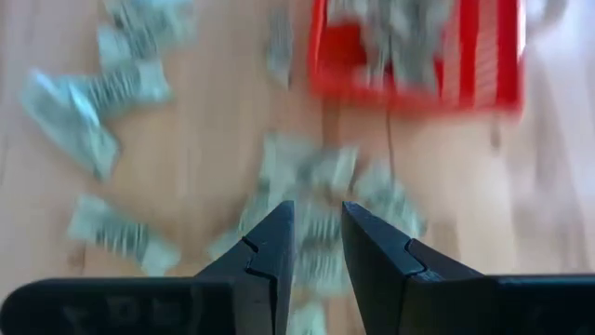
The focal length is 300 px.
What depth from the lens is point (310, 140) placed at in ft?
0.609

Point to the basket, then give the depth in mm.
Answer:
[483, 64], 173 mm

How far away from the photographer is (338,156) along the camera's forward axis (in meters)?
0.179

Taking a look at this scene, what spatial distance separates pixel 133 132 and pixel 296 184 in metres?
0.095

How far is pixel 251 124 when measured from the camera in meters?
0.181

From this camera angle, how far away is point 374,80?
184 millimetres

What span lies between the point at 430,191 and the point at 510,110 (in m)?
0.067

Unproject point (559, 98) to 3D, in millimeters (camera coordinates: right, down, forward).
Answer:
(199, -51, 227)

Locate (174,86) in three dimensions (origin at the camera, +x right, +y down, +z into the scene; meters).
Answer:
(-0.071, -0.046, 0.176)

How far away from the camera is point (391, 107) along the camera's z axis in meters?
0.197

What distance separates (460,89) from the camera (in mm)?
185

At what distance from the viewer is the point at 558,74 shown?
230 mm

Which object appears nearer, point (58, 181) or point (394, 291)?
point (394, 291)

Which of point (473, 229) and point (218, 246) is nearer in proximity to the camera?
point (218, 246)

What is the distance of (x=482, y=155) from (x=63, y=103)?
0.251 metres

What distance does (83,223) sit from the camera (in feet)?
0.490

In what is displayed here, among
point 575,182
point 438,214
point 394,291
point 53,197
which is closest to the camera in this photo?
point 394,291

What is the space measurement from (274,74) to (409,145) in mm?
98
